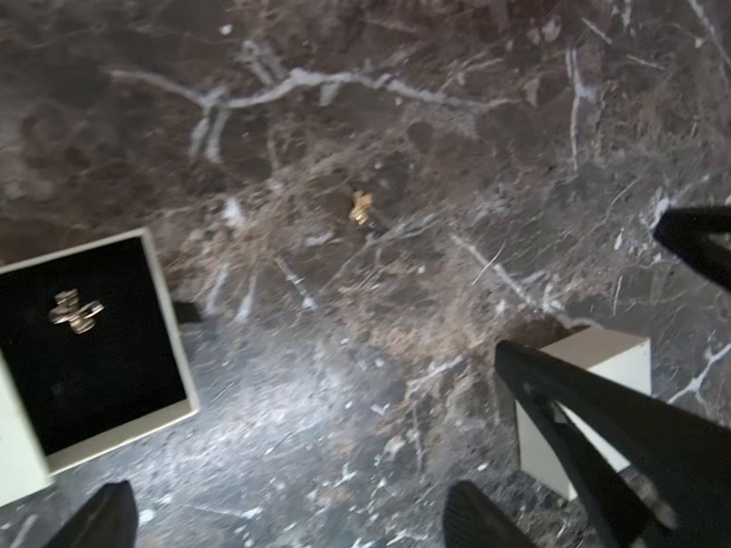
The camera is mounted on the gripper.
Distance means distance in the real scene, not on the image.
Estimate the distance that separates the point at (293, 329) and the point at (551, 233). 189 mm
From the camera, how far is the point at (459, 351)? 267 mm
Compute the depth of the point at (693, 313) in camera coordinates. 391 mm
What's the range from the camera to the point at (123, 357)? 143 mm
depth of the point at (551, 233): 294 mm
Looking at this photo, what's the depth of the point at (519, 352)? 153 mm
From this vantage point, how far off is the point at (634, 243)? 339 mm
